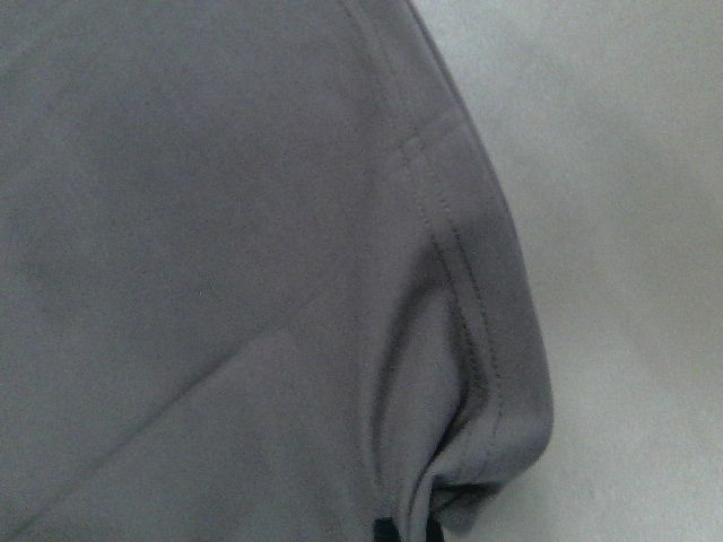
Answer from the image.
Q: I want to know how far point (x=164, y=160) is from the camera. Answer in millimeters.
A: 228 mm.
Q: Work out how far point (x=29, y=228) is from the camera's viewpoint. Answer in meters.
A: 0.241 m.
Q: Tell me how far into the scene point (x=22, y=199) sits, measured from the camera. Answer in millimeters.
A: 241 mm.
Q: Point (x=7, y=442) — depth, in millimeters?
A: 236 mm.
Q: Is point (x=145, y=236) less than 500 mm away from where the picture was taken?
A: Yes.
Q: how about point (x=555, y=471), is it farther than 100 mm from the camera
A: Yes.
